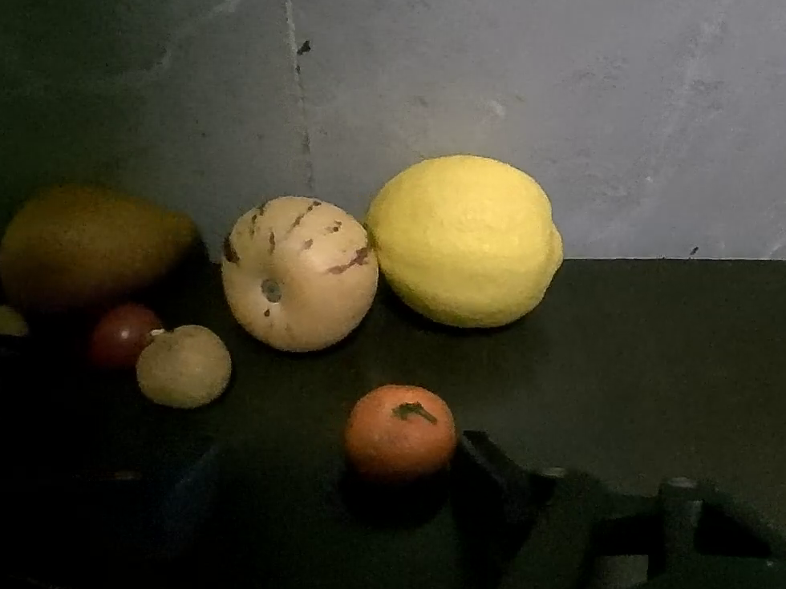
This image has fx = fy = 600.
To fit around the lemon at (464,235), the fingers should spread 0.051 m.
